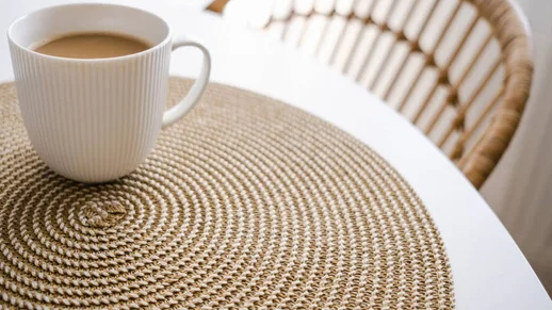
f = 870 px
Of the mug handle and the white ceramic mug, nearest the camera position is the white ceramic mug.
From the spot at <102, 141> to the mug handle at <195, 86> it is 3.1in.
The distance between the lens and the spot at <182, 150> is 22.1in.
